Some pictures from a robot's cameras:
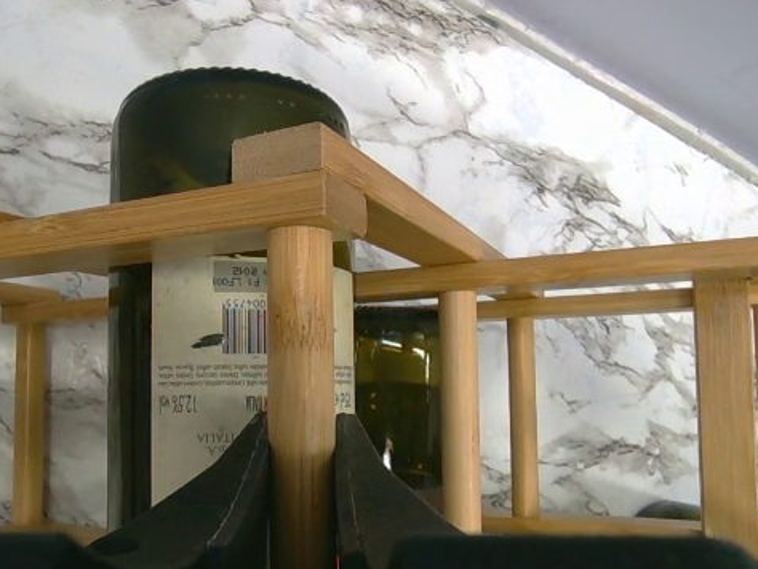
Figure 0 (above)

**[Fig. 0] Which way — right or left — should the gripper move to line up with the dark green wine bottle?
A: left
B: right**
A

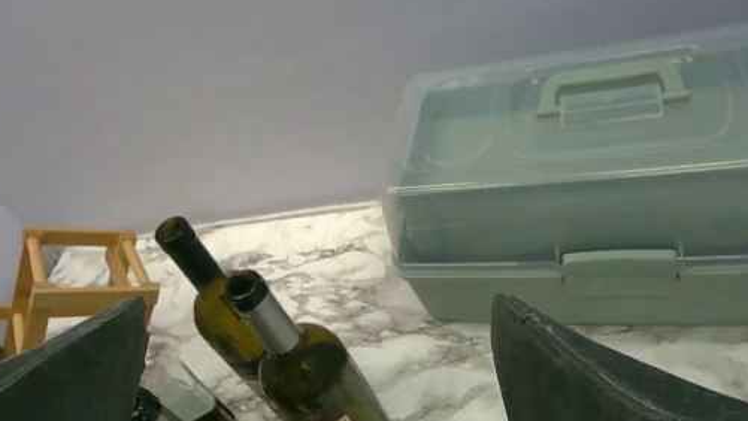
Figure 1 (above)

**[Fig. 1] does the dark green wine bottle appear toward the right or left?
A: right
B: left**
B

